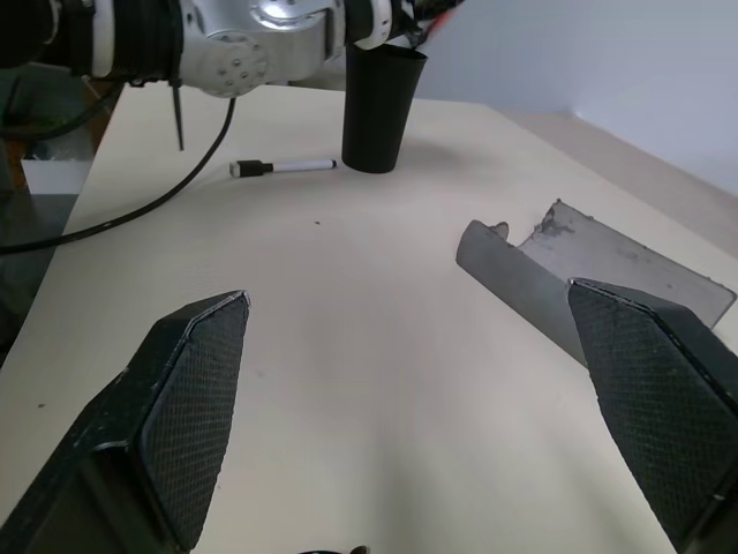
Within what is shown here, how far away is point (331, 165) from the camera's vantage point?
0.468 metres

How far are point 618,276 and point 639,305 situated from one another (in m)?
0.308

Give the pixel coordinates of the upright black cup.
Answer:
(378, 117)

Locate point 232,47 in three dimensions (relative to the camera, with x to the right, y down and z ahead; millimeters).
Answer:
(-87, -150, 300)

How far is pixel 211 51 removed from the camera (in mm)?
295

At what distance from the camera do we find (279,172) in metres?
0.444

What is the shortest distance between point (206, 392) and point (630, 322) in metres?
0.074

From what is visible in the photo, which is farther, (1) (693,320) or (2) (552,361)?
(2) (552,361)

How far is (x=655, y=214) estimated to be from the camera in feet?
1.672

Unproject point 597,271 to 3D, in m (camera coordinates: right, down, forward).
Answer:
(0.186, -0.002, 0.358)

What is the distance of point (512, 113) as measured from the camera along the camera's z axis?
80.3cm

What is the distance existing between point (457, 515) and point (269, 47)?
0.304 meters

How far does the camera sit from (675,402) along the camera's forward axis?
6.8 cm

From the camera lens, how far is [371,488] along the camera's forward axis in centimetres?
19.3

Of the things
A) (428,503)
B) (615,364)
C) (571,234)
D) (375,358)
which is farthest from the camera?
(571,234)

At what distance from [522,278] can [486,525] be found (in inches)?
6.68

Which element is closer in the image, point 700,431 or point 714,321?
point 700,431

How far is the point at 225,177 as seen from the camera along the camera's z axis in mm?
413
